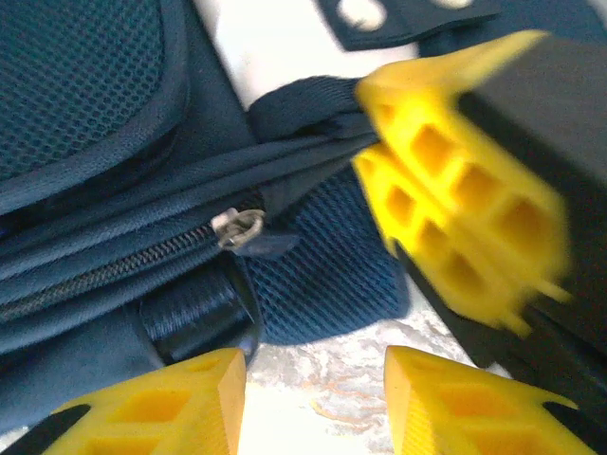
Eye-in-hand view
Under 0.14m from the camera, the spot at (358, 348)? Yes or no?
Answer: No
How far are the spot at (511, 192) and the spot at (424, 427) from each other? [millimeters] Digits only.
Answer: 42
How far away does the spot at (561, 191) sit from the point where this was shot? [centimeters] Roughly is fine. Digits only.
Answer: 5
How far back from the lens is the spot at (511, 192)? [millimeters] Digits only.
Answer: 62
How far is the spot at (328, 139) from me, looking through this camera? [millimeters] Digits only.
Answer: 101
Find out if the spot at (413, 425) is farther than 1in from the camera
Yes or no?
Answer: Yes
